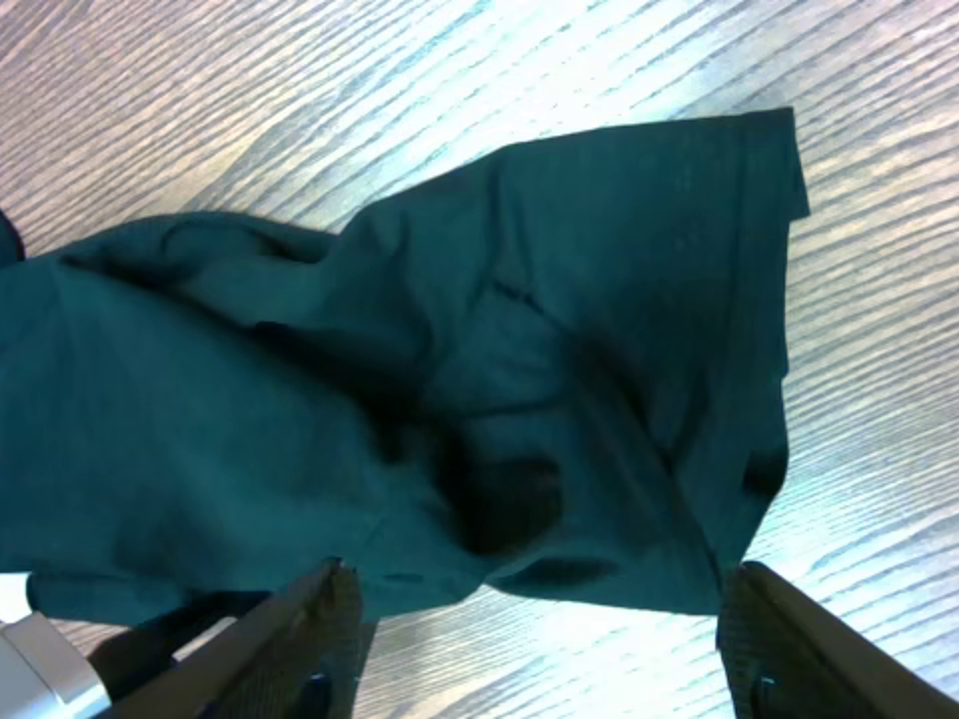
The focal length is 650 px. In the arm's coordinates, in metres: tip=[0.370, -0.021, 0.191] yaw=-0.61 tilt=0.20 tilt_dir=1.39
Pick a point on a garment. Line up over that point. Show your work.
Garment: pixel (448, 396)
Going straight down, the gripper lands at: (579, 328)
Gap right in the image ≈ -0.060 m
Gap up in the image ≈ -0.033 m
Image right, in the arm's axes = (cos(yaw), sin(yaw)) = (cos(-0.61), sin(-0.61)) = (0.820, -0.573)
Image up, in the arm's axes = (-sin(yaw), cos(yaw)) = (0.573, 0.820)
Move = gap right × image right + gap up × image up = -0.060 × (0.820, -0.573) + (-0.033) × (0.573, 0.820) = (-0.068, 0.007) m
New position = tip + move = (0.370, -0.021) + (-0.068, 0.007) = (0.302, -0.014) m
Length of the move = √((-0.068)² + 0.007²) = 0.068 m
Lined up to begin with (within 0.02 m)? 0.068 ≥ 0.02, so no
